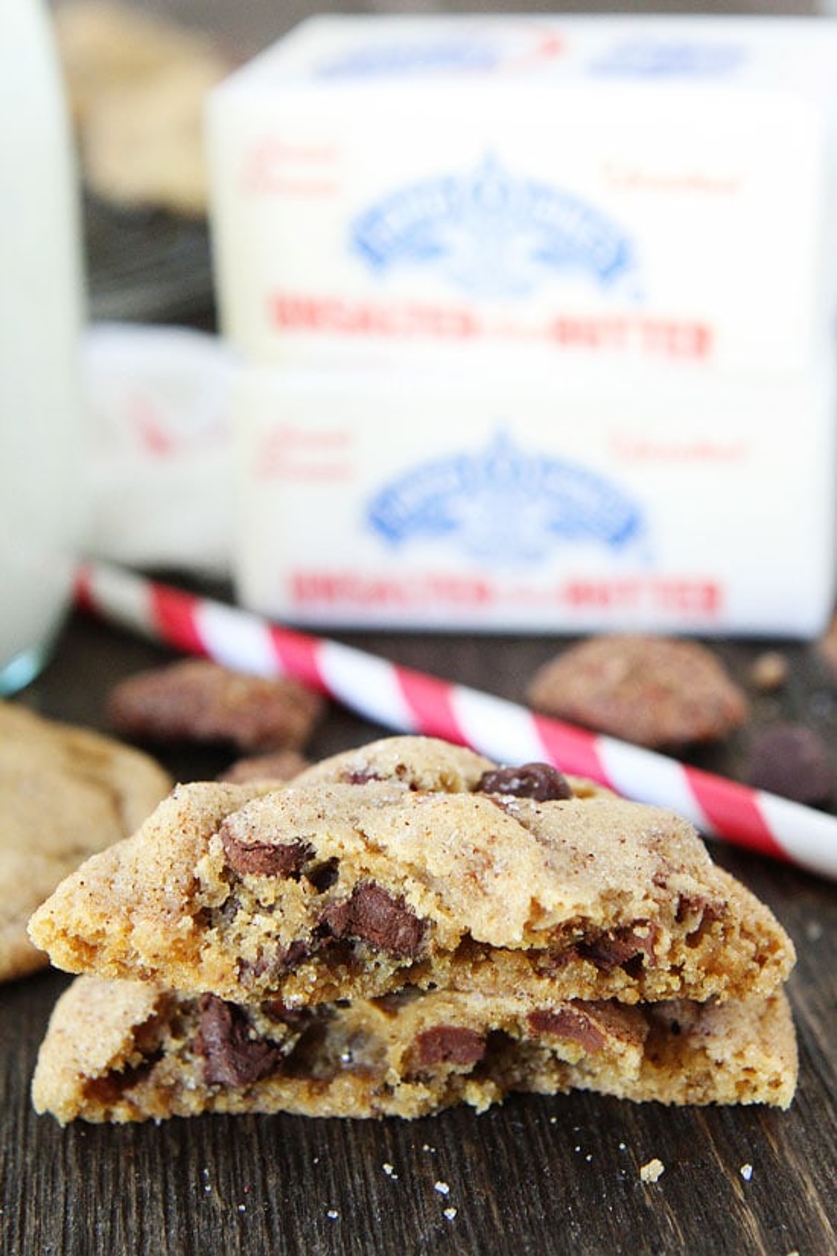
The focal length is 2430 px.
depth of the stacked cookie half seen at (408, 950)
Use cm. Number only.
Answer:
24.7
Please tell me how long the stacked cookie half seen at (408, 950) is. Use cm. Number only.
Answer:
7.8
